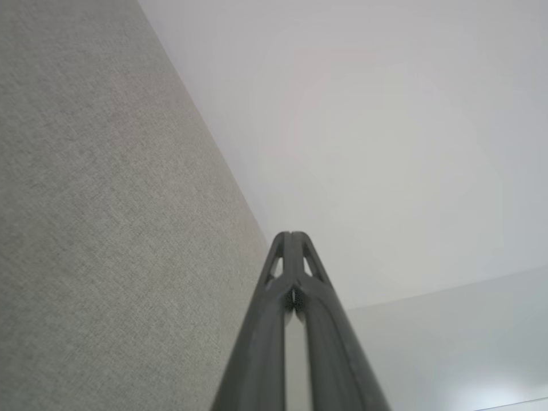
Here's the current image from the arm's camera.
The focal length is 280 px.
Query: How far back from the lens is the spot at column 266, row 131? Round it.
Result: That's 56cm.
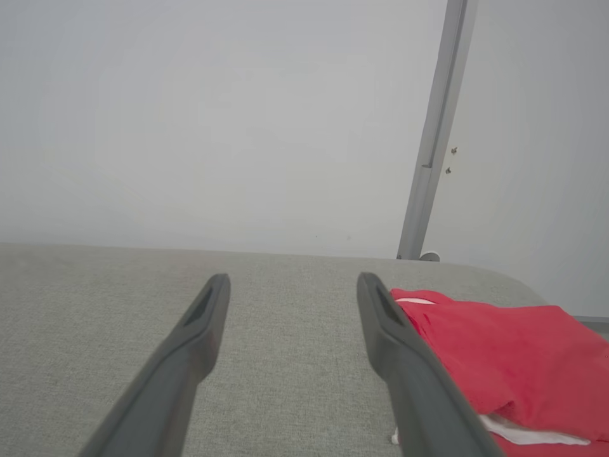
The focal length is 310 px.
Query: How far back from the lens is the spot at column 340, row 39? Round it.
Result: That's 50cm.
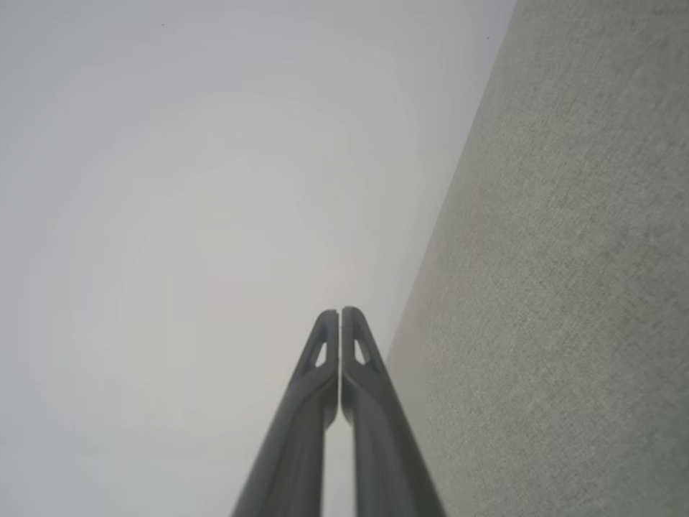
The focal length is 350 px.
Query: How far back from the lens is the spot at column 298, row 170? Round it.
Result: That's 54cm.
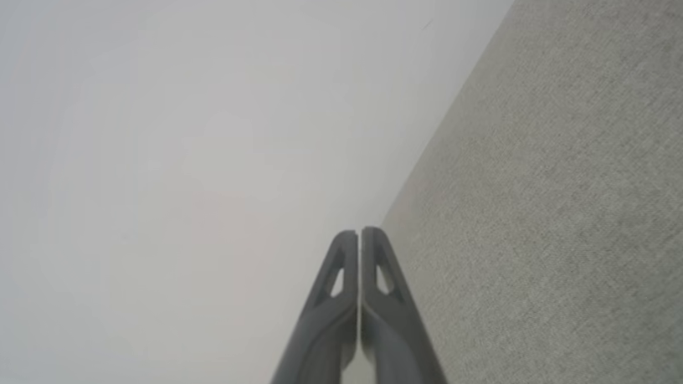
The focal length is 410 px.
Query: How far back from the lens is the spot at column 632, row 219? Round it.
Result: That's 17cm.
